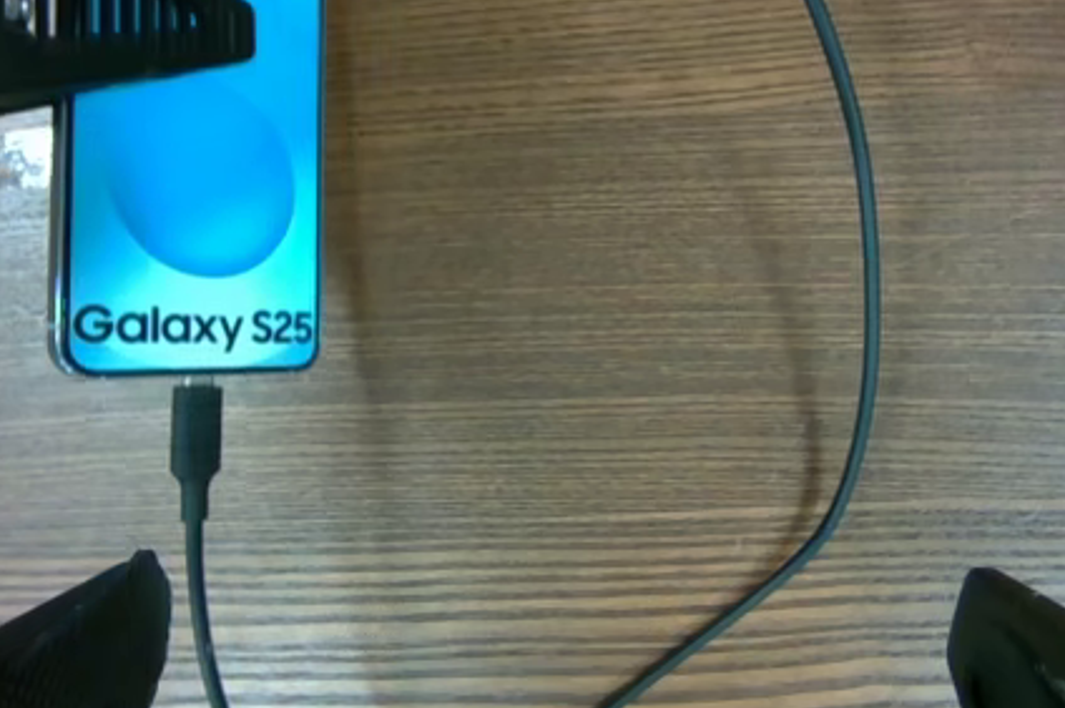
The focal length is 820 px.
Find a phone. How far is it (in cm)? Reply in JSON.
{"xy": [184, 242], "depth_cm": 20.1}
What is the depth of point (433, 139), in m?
0.25
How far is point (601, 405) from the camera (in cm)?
24.7
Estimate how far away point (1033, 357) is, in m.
0.23
